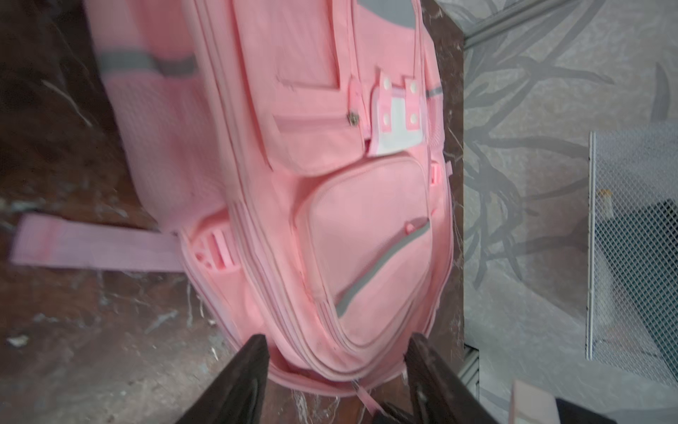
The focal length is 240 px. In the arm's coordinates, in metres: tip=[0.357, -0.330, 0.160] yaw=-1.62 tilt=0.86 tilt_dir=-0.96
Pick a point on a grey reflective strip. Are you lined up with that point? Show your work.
Grey reflective strip: pixel (361, 283)
Going straight down, the gripper lands at: (253, 294)
Error right in the image: about 0.099 m
Error up in the image: about -0.010 m, ignoring height (the point only appears above the landing spot because of the viewpoint)
Image right, in the arm's axes = (cos(yaw), sin(yaw)) = (cos(-1.62), sin(-1.62)) = (-0.049, -0.999)
Image up, in the arm's axes = (-sin(yaw), cos(yaw)) = (0.999, -0.049)
Move = error right * image right + error up * image up = 0.099 * (-0.049, -0.999) + (-0.010) * (0.999, -0.049) = (-0.015, -0.098) m
Goal = tip + move = (0.357, -0.330) + (-0.015, -0.098) = (0.342, -0.428) m
Distance to move = sqrt((-0.015)^2 + (-0.098)^2) = 0.099 m
Lined up (within 0.02 m)? 0.099 >= 0.02, so no
